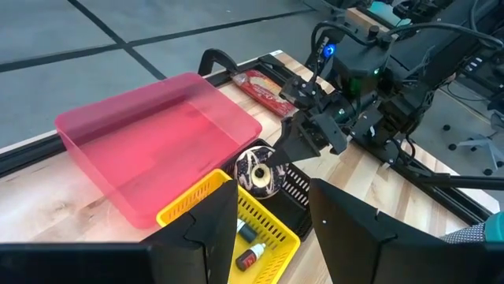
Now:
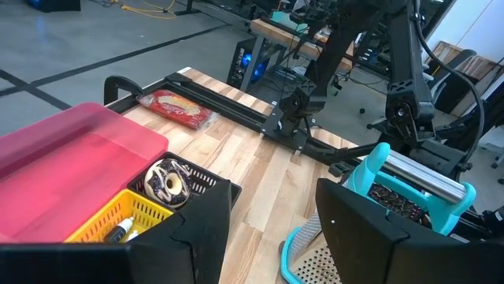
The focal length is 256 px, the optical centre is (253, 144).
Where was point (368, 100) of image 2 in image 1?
[457, 117]
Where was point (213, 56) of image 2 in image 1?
[293, 41]
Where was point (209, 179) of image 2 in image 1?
[296, 176]
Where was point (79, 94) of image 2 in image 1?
[166, 59]
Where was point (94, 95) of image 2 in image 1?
[179, 63]
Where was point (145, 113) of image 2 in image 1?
[235, 91]
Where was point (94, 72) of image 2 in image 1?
[181, 41]
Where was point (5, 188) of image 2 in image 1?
[114, 142]
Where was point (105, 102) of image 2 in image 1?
[200, 74]
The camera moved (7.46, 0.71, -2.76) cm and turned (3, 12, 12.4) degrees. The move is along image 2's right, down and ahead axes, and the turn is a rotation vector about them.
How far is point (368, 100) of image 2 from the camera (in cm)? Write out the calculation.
Match in image 1: (457, 117)
Lens distortion: small
Without the rotation = (457, 117) rotated by (-3, -12, -12.4) degrees = (373, 101)
Disparity in x = 373 - 368 = 5 px, too small to triangulate
Estimated depth: about 389.8 cm
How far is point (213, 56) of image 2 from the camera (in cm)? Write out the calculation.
Match in image 1: (293, 41)
Lens distortion: small
Without the rotation = (293, 41) rotated by (-3, -12, -12.4) degrees = (218, 56)
Disparity in x = 218 - 213 = 5 px, too small to triangulate
Estimated depth: about 345.0 cm
